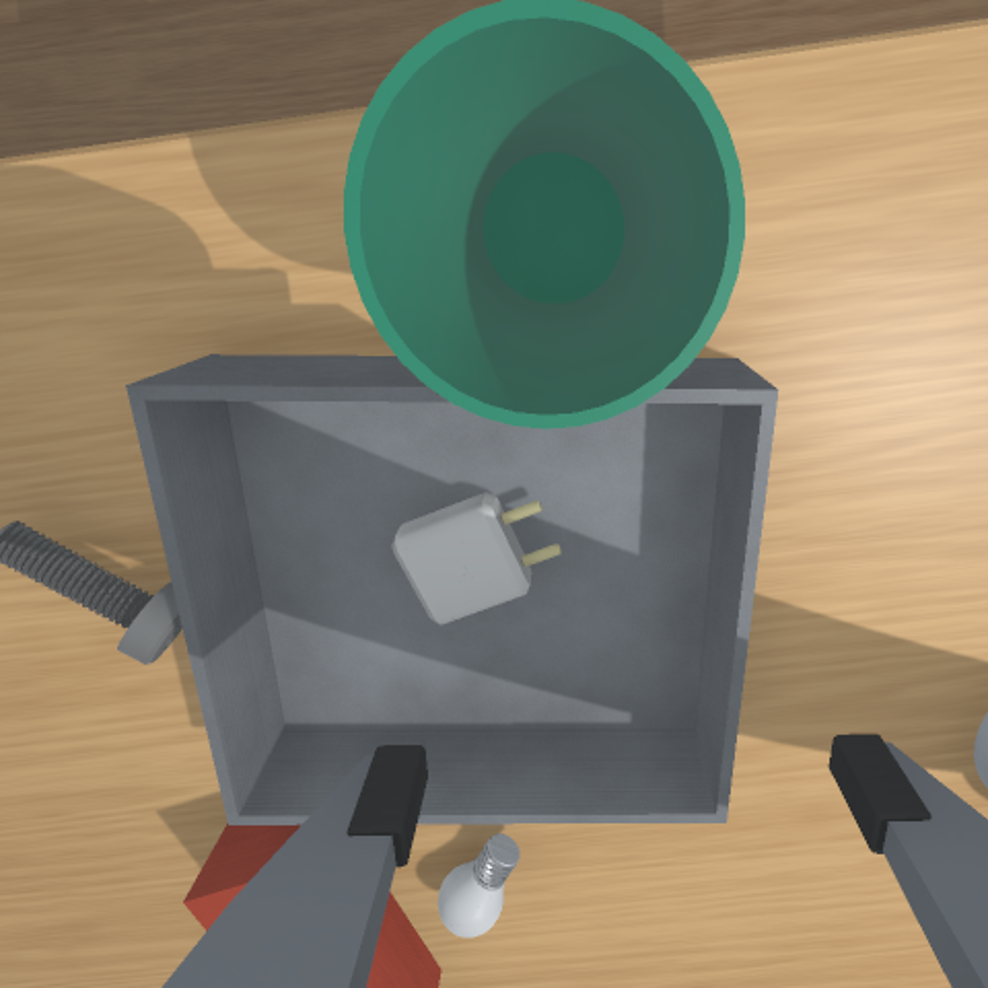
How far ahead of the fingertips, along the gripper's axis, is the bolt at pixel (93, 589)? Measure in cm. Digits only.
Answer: 14.5
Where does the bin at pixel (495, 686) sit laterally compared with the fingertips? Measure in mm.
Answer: 39 left
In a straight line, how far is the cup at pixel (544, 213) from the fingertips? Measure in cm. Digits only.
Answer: 17.9
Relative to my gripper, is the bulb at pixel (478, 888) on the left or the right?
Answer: left
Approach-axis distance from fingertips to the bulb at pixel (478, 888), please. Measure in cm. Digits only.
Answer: 14.1
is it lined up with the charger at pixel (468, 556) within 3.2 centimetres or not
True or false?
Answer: false
